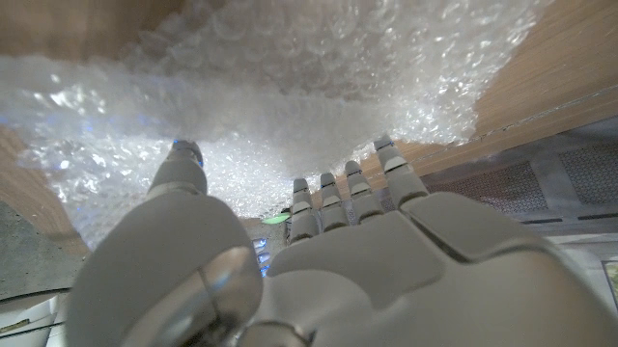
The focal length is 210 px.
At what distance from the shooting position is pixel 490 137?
33.5 cm

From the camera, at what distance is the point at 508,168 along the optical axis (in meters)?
0.476

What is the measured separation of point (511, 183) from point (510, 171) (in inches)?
1.06

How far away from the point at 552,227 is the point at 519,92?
1.267ft

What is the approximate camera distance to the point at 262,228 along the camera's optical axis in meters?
1.071

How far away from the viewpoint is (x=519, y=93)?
0.651 ft

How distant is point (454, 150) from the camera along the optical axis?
0.375m

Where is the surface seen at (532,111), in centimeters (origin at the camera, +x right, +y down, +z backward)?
(27.1, -7.4, -25.5)

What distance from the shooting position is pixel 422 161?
1.340 ft

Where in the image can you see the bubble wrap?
(291, 107)

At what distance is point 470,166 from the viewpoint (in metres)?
0.533

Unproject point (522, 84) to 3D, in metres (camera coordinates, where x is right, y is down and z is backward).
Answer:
(0.184, -0.073, -0.180)

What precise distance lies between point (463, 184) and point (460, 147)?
0.729ft

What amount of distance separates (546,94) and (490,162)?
352 millimetres

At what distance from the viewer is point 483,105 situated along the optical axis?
203 millimetres

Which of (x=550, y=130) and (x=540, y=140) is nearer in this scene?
(x=550, y=130)
